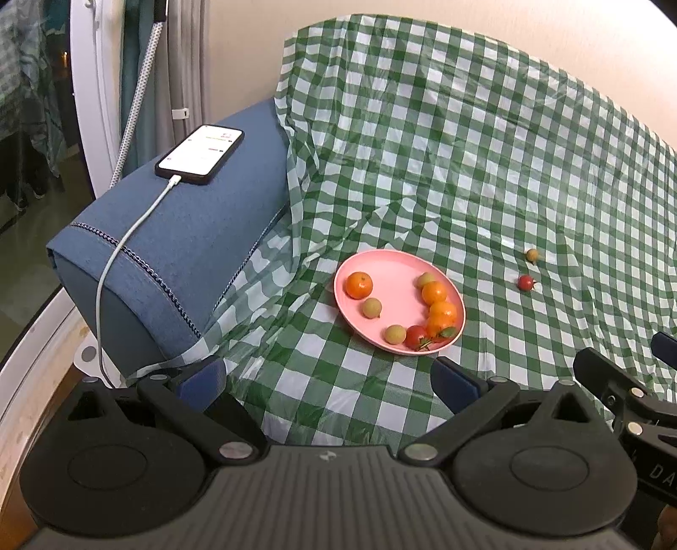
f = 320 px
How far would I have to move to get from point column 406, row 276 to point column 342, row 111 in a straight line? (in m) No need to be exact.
0.40 m.

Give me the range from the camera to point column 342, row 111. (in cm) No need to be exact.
62 cm.

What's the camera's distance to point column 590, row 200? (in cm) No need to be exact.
58 cm.

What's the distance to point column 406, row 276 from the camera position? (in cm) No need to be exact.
49 cm.

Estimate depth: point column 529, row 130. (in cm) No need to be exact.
59 cm.

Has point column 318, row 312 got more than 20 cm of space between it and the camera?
Yes.

